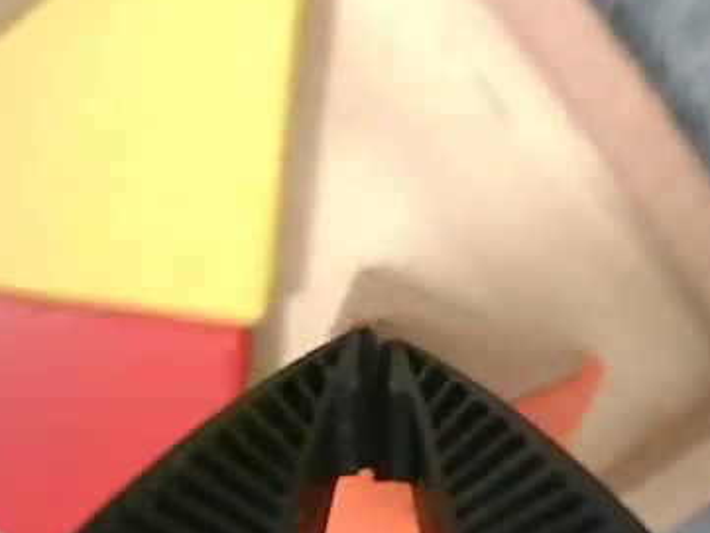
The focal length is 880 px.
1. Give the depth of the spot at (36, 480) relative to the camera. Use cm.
13.1 cm
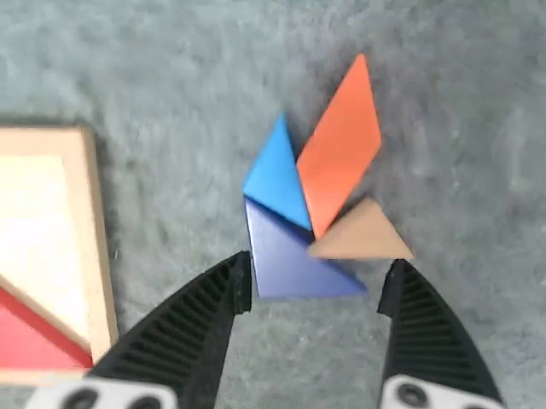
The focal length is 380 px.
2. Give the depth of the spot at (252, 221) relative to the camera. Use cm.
16.2 cm
